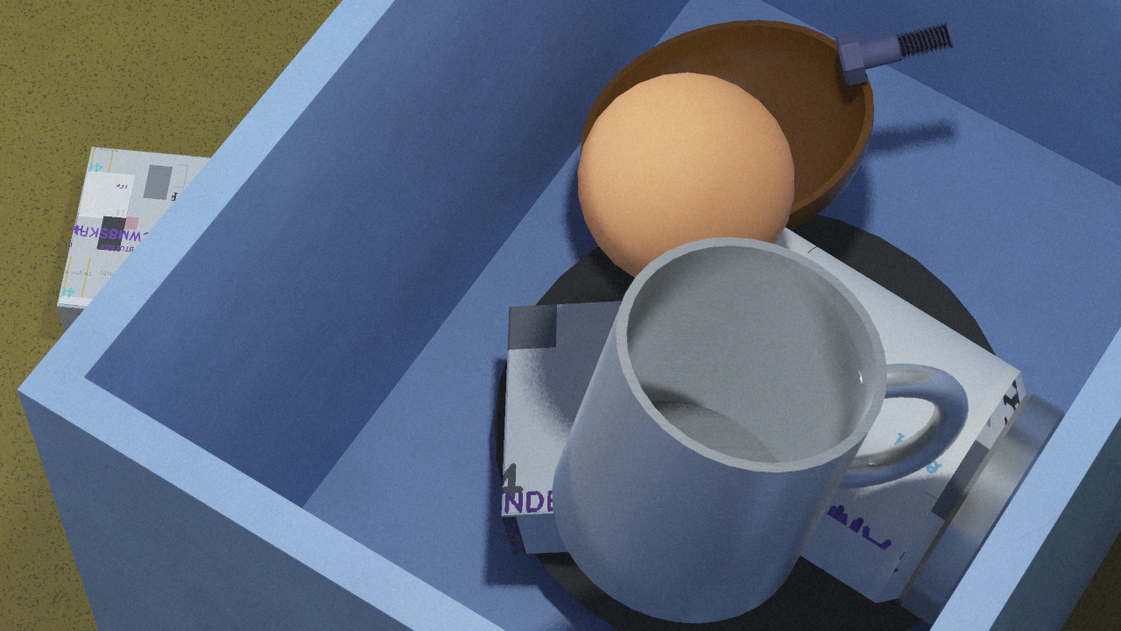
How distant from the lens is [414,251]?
990 mm

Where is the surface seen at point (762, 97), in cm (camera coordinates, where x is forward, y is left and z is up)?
(105.2, -7.4, 7.9)

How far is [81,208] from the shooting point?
3.449 ft

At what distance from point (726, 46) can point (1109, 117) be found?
0.469 feet

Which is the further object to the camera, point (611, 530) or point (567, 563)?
point (567, 563)

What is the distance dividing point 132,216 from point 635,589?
294mm

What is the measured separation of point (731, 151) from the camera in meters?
0.86

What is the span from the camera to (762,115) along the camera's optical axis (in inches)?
34.37

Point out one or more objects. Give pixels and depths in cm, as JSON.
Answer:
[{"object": "ball", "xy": [683, 169], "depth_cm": 85.5}]

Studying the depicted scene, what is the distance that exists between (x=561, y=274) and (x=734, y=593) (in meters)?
0.25

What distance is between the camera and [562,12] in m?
1.00

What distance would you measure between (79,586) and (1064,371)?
36.1cm

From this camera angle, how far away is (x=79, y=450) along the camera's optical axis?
80.8cm

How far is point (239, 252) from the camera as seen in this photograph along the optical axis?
0.85m

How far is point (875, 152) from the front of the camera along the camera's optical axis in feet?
3.59

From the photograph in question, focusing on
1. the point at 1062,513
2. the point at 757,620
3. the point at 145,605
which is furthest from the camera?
the point at 757,620

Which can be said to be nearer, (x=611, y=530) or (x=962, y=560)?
(x=611, y=530)

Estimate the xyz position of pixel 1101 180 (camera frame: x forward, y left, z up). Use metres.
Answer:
(1.089, -0.204, 0.051)
